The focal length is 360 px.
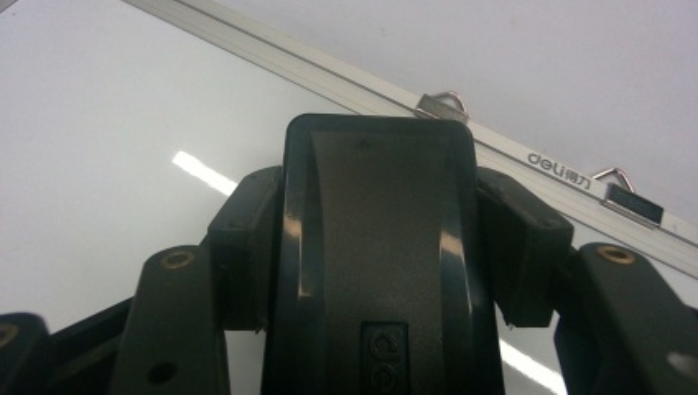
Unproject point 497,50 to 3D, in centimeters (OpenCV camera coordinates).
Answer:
(6.6, -6.5, 15.7)

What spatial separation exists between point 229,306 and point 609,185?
12.2cm

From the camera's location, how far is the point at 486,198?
0.083 meters

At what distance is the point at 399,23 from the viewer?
6.26 inches

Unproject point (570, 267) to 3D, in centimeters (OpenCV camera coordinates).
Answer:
(4.2, 1.3, 6.8)

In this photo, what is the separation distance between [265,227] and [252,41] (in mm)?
92

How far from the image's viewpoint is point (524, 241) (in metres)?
0.069

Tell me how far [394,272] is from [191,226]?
0.227 ft

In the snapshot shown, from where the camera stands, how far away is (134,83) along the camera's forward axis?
0.132 meters

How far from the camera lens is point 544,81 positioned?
0.499 feet

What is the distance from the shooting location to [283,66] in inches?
5.25

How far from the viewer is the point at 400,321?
0.231 feet

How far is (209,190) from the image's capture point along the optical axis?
0.116 meters

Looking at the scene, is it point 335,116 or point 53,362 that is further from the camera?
point 335,116

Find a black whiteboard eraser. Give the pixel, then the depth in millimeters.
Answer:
(379, 204), 81 millimeters

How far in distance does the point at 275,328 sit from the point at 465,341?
0.038 meters

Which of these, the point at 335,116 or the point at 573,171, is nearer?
the point at 335,116

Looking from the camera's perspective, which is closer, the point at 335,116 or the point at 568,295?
the point at 568,295
